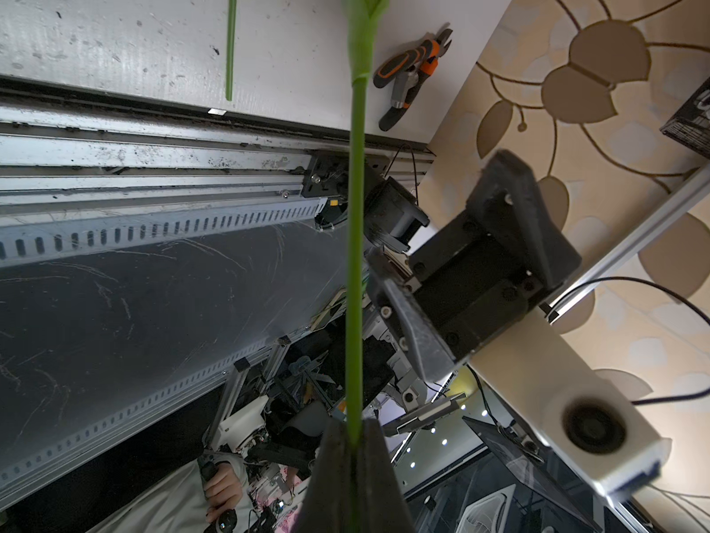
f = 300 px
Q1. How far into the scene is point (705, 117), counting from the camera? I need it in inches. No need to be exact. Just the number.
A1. 16

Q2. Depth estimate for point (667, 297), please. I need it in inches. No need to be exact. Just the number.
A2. 21

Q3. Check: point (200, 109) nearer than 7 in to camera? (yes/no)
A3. no

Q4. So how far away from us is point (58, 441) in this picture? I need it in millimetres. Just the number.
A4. 422

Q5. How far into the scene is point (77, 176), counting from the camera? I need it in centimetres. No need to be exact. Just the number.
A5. 24

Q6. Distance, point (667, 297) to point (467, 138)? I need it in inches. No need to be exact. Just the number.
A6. 19

